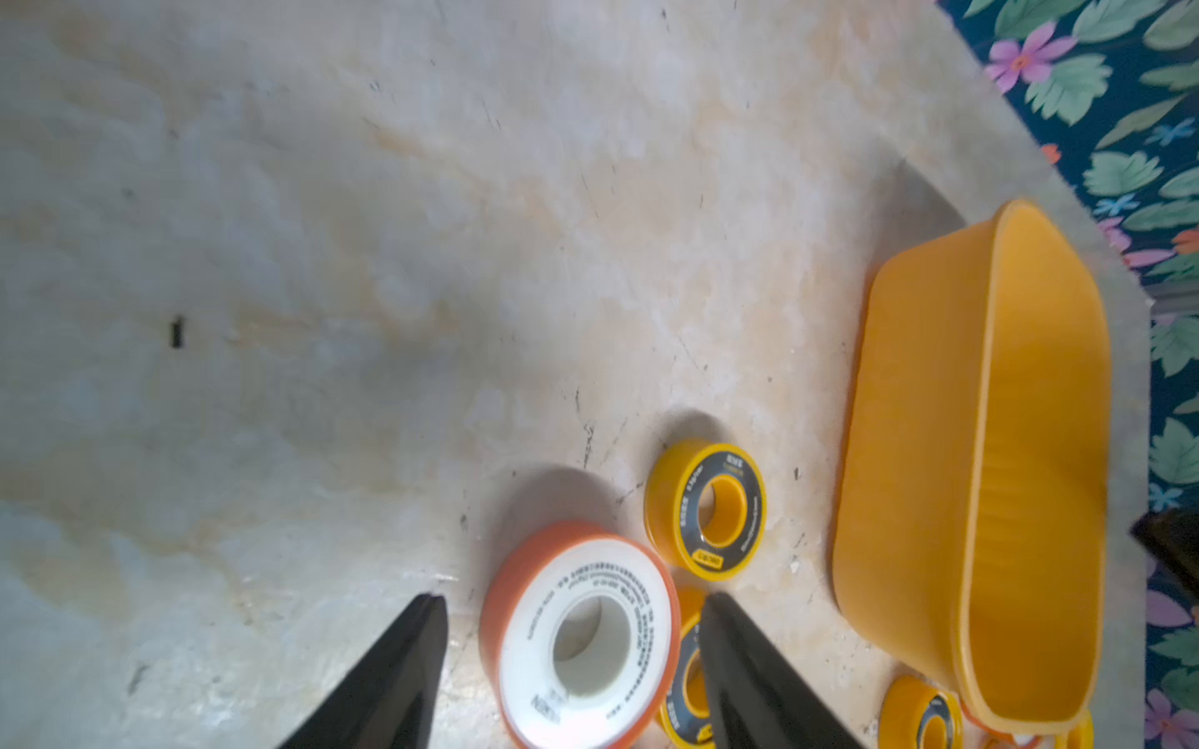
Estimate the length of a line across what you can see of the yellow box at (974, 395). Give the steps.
Real size ≈ 21.0 cm
Edge pixels: (962, 700), (982, 223)
Apparent size = √((982 − 962)² + (700 − 223)²) = 477 px
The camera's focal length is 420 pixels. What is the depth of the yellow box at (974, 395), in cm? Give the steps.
Distance from the camera = focal length × real size ÷ apparent size = 420 × 21.0 ÷ 477 = 18.5 cm
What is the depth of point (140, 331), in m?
0.114
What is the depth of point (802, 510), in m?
0.229
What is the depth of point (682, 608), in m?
0.177
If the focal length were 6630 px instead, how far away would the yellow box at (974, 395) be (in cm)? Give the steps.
Distance from the camera = focal length × real size ÷ apparent size = 6630 × 21.0 ÷ 477 = 291.9 cm
